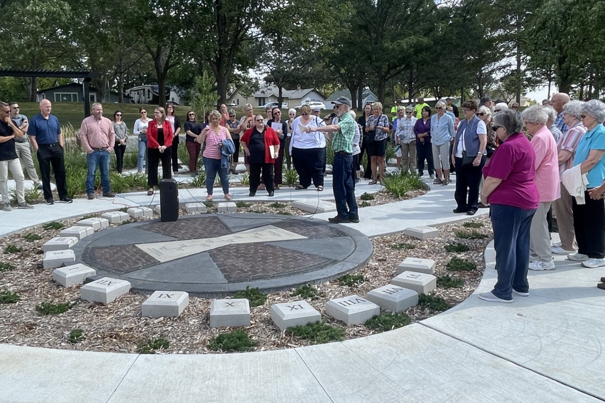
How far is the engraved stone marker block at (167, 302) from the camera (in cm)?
424.2
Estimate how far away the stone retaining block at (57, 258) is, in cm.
556.6
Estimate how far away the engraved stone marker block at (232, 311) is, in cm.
405.1
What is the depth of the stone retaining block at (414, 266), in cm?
509.8
